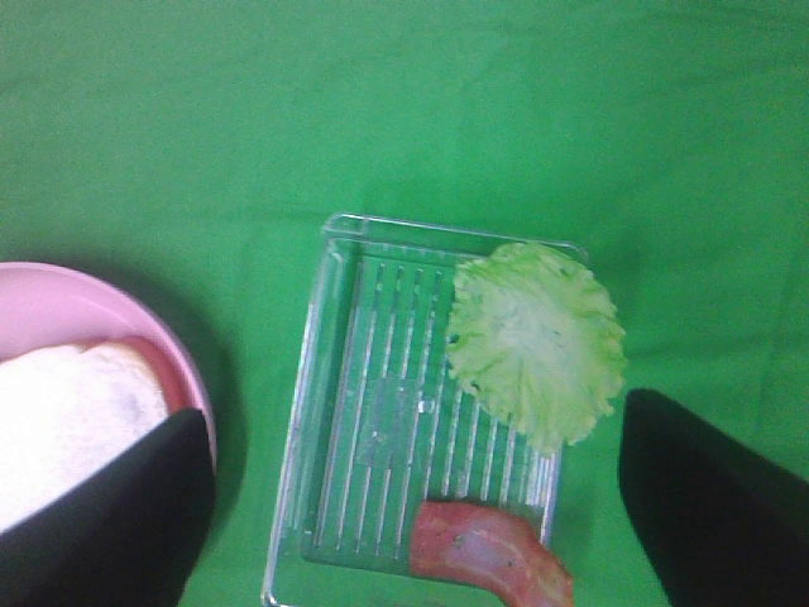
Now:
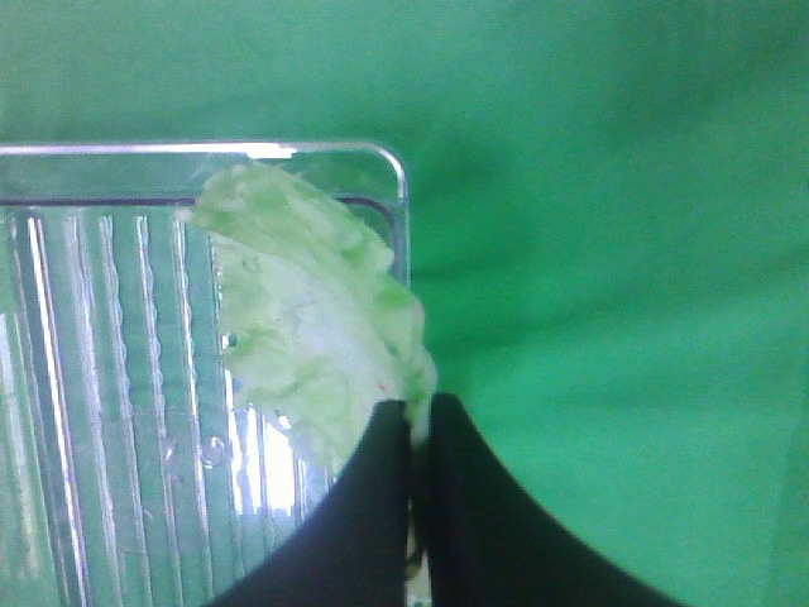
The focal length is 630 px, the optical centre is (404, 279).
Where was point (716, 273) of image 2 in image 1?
[718, 345]
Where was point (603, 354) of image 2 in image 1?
[656, 380]
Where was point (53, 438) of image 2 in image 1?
[337, 382]
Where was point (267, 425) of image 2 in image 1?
[463, 391]
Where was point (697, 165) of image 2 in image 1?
[711, 287]
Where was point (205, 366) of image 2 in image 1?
[434, 353]
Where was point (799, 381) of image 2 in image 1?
[759, 411]
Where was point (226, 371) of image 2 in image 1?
[445, 357]
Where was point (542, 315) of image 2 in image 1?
[625, 354]
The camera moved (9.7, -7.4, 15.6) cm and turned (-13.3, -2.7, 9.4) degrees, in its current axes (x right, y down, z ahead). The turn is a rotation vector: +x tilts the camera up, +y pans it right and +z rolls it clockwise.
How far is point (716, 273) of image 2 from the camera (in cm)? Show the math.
Match in image 1: (718, 345)
Lens distortion: small
Without the rotation = (718, 345) rotated by (13.3, 2.7, -9.4) degrees = (755, 142)
Shift in y = 142 − 273 = -131 px
Pixels from centre = 142 − 279 = -137 px
Depth = (focal length × move down − pixels from centre × move ahead) ÷ shift = (630 × (-7.4) − (-137) × 15.6) ÷ (-131) = (-4662 − (-2137.2)) ÷ (-131) = -2524.8 ÷ (-131) = 19.3 cm
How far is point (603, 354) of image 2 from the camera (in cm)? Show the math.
Match in image 1: (656, 380)
Lens distortion: small
Without the rotation = (656, 380) rotated by (13.3, 2.7, -9.4) degrees = (692, 188)
Shift in y = 188 − 354 = -166 px
Pixels from centre = 188 − 279 = -91 px
Depth = (focal length × move down − pixels from centre × move ahead) ÷ shift = (630 × (-7.4) − (-91) × 15.6) ÷ (-166) = (-4662 − (-1419.6)) ÷ (-166) = -3242.4 ÷ (-166) = 19.5 cm
